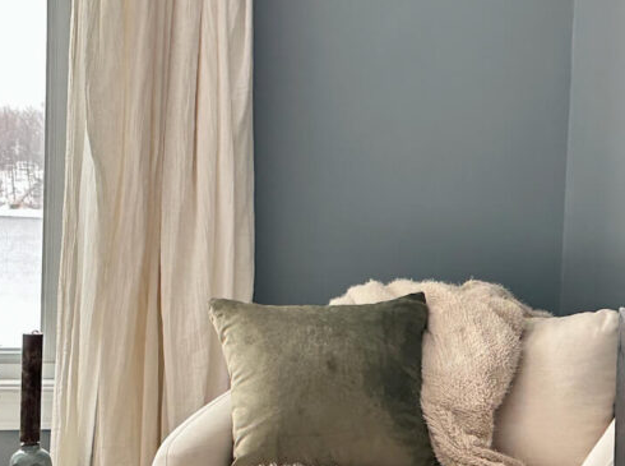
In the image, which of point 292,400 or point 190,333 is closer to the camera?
point 292,400

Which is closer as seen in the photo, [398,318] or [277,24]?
[398,318]

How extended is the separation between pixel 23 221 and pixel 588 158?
4.55ft

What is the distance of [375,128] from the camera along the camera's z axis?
2873mm

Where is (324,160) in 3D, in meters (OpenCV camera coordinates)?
(0.03, -0.18, 2.85)

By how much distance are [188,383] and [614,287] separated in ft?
3.38

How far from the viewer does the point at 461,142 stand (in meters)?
2.92

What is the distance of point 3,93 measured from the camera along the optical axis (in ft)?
9.02

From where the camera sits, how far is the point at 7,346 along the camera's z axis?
8.98ft

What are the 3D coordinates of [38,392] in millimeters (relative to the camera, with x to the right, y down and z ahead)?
(-540, 317, 2307)

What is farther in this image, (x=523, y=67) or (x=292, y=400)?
(x=523, y=67)

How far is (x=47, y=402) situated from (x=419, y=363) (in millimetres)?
929

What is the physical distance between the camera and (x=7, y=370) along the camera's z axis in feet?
8.87

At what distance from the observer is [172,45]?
265cm

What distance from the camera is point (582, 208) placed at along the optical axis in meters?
2.89

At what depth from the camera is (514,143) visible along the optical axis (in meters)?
2.95

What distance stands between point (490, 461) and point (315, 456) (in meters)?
0.34

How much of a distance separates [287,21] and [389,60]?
269 mm

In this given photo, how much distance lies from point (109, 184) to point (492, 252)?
99 cm

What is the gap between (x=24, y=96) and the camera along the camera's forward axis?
2.76 metres

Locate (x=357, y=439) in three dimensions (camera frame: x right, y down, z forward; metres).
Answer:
(0.08, 0.38, 2.10)
